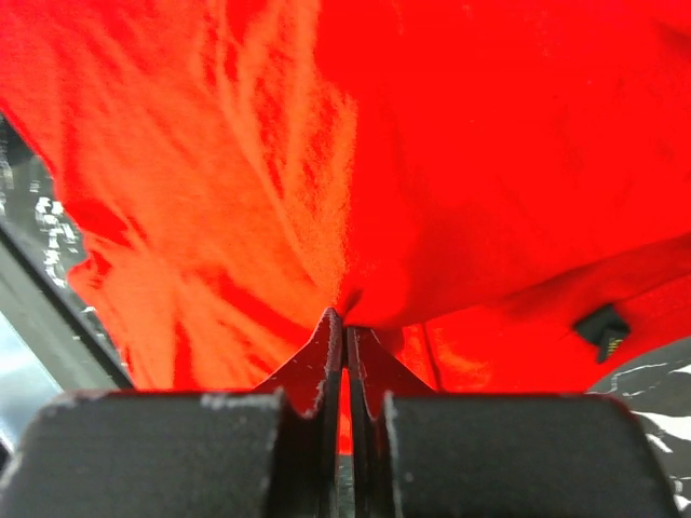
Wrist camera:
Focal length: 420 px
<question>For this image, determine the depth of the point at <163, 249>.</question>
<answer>Looks like 27.4 cm.</answer>
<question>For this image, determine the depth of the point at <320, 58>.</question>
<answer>Looks like 15.9 cm.</answer>
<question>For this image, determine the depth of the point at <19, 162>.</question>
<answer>Looks like 34.2 cm.</answer>
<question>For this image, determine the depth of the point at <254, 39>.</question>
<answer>Looks like 17.9 cm.</answer>
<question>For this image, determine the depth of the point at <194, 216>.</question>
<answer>Looks like 24.7 cm.</answer>
